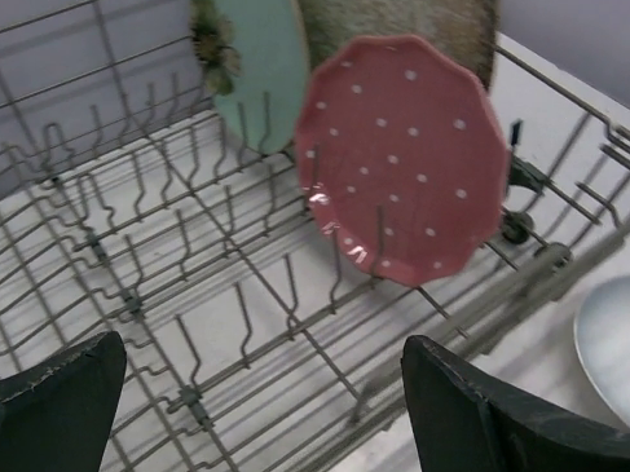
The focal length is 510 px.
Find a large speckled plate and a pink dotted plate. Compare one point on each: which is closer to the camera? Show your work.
Large speckled plate: at (450, 8), depth ~ 34.9 cm
Pink dotted plate: at (401, 148), depth ~ 39.4 cm
Comparison: 34.9 < 39.4
Closer to the camera: large speckled plate
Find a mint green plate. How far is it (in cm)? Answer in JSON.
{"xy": [255, 60], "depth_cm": 48.5}
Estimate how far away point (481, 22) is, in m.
0.330
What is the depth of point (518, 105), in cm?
63.4
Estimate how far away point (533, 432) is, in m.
0.074
